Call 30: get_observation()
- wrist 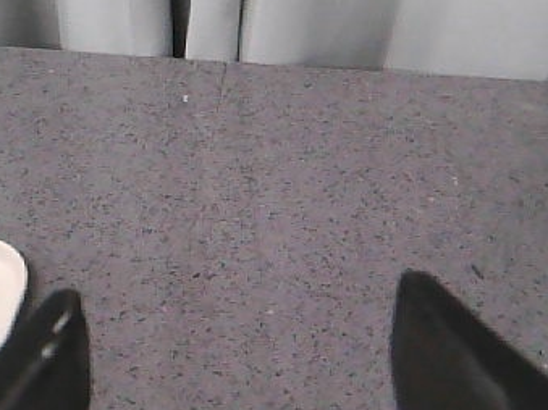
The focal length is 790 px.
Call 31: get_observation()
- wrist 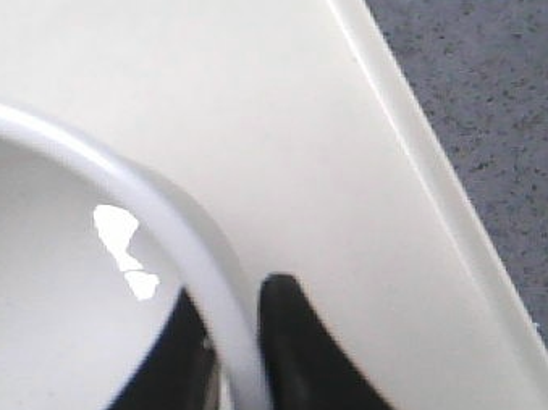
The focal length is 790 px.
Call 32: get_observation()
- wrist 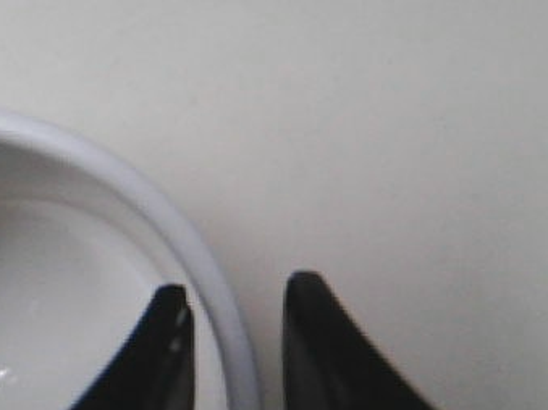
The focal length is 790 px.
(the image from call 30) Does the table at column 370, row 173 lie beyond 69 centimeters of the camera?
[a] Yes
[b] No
b
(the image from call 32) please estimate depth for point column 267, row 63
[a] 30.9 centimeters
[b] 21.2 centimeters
b
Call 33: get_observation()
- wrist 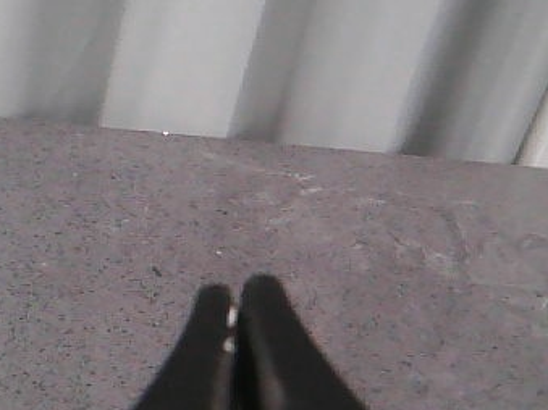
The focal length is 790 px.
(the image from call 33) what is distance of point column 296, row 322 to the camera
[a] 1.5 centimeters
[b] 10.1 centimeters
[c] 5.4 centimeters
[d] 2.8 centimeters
b
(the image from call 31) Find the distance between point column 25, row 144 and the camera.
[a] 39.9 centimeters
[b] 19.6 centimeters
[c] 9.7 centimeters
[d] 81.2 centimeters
c
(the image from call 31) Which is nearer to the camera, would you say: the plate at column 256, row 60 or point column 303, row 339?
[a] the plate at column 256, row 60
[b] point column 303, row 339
b
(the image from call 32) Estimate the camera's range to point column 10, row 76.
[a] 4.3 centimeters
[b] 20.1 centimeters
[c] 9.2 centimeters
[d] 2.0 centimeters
b
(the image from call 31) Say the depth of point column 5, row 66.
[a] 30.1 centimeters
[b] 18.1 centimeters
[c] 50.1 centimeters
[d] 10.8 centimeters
a
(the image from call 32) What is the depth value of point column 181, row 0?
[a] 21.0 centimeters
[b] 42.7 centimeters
a
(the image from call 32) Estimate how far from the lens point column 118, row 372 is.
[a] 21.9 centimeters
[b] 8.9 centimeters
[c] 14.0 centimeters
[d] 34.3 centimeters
b
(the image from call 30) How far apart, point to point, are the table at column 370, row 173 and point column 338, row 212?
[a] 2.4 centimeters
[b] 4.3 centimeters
b
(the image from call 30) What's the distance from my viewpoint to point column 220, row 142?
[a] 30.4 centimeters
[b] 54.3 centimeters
b
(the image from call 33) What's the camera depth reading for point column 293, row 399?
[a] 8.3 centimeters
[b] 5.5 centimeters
a
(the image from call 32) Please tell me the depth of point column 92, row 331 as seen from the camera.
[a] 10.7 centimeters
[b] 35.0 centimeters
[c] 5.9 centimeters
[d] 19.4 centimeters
d
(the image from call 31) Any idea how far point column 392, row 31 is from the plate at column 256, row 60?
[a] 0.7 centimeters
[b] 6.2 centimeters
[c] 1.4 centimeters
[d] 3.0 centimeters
b
